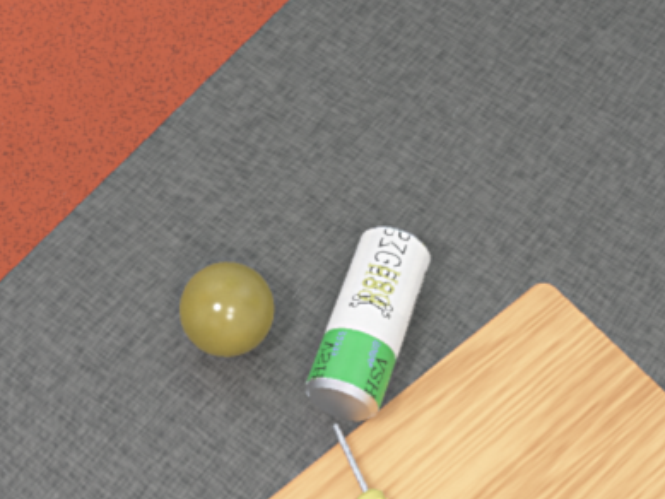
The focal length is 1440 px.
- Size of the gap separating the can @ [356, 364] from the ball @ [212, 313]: 38 millimetres
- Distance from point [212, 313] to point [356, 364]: 104 millimetres
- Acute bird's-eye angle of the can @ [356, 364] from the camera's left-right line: 71 degrees
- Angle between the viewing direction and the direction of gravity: 30 degrees
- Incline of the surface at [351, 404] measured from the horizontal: 89 degrees
